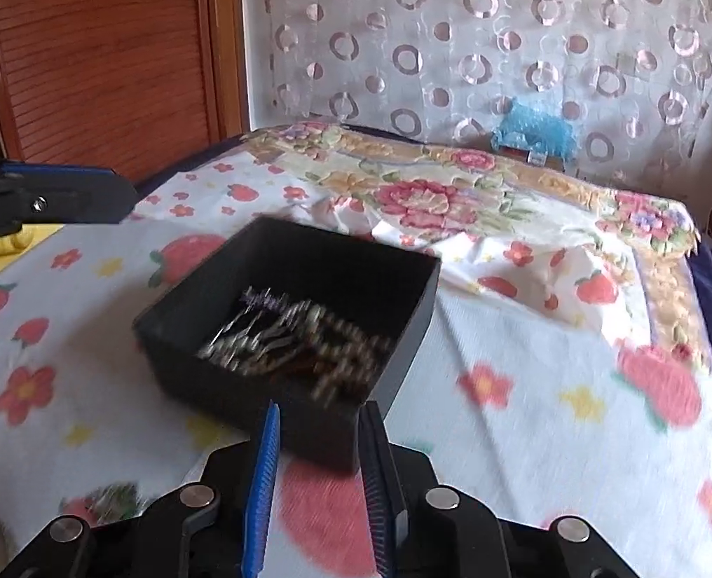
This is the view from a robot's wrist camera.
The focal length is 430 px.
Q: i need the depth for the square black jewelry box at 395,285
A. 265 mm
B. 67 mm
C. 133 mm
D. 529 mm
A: A
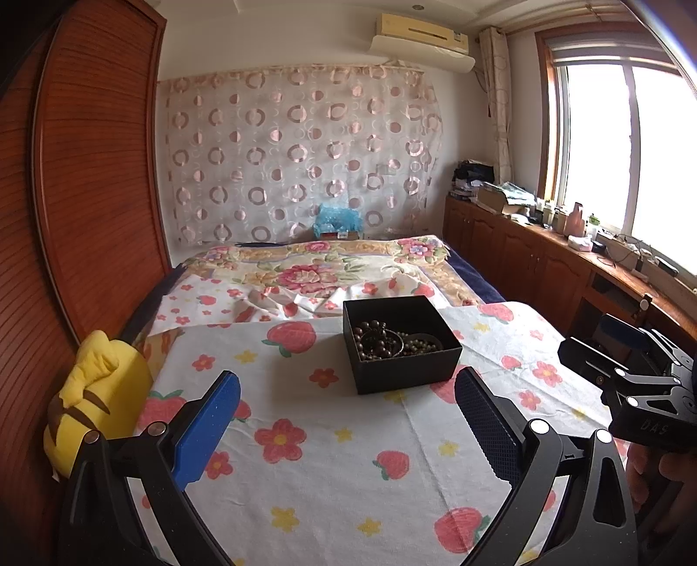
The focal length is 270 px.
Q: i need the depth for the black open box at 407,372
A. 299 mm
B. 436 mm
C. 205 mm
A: A
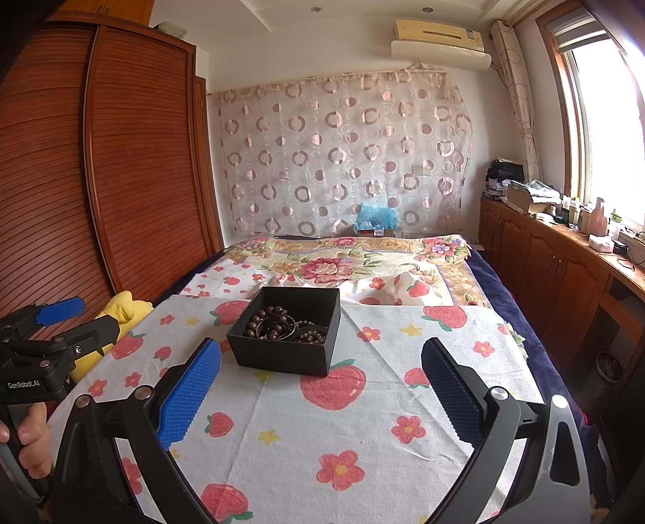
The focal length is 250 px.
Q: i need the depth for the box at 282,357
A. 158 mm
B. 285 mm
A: B
